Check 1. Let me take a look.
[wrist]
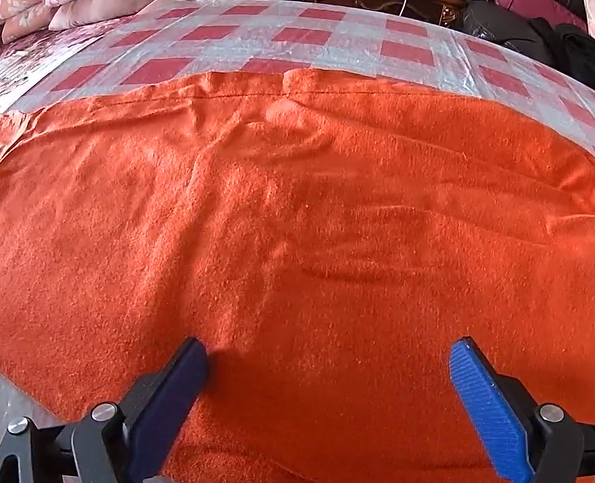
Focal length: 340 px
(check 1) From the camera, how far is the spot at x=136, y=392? about 7.7 centimetres
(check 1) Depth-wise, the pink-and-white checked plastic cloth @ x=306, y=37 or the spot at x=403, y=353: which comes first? the spot at x=403, y=353
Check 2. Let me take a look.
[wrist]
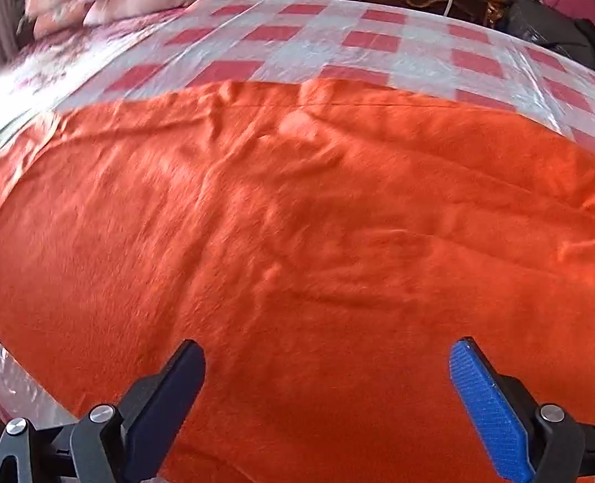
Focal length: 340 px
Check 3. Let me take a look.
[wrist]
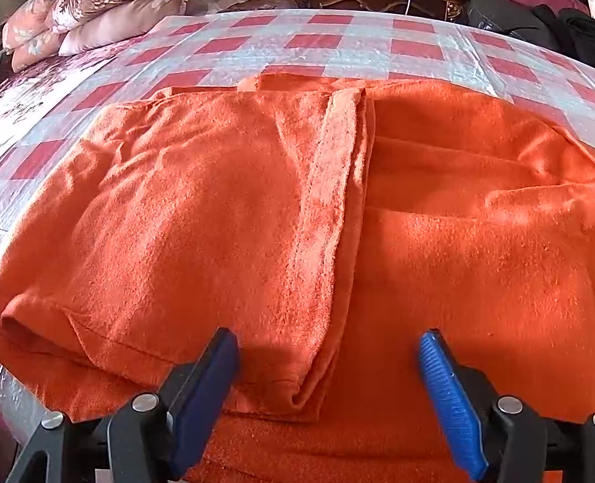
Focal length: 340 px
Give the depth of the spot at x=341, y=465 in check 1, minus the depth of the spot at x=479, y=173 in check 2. -7.6 centimetres
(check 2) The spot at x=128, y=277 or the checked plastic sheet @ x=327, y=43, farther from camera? the checked plastic sheet @ x=327, y=43
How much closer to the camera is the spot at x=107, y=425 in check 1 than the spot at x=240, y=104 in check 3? 14.7 centimetres
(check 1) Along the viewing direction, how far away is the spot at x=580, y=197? about 16.3 centimetres
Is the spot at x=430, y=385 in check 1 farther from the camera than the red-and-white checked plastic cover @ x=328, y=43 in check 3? no
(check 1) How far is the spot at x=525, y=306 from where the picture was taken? about 12.2 centimetres
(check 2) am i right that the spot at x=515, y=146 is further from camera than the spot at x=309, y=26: no
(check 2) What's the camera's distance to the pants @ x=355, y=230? about 15.8 centimetres
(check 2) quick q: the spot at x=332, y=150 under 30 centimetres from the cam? yes
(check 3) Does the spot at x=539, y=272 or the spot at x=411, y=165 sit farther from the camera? the spot at x=411, y=165
